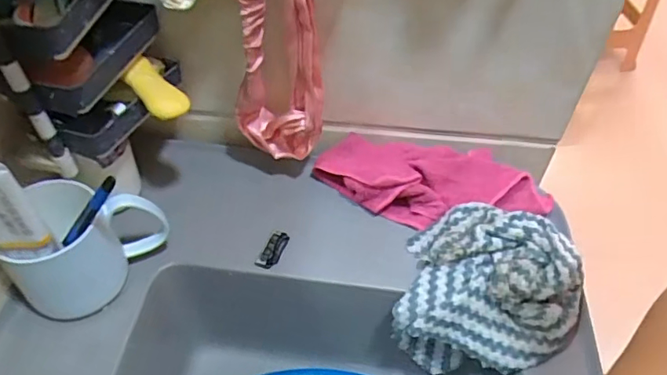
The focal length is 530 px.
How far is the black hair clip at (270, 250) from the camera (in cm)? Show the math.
Endpoints: (284, 232), (263, 268)
Real span ~ 3.9 cm
Span in pixels = sqrt((284 - 263)**2 + (268 - 232)**2) = 42 px
Distance from the camera = focal length * real span / span in pixels = 530 * 3.9 / 42 = 49.2 cm
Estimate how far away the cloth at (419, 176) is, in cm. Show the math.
Endpoints: (312, 173), (554, 201)
Real span ~ 24.8 cm
Span in pixels = sqrt((554 - 312)**2 + (201 - 173)**2) = 244 px
Distance from the camera = focal length * real span / span in pixels = 530 * 24.8 / 244 = 53.9 cm
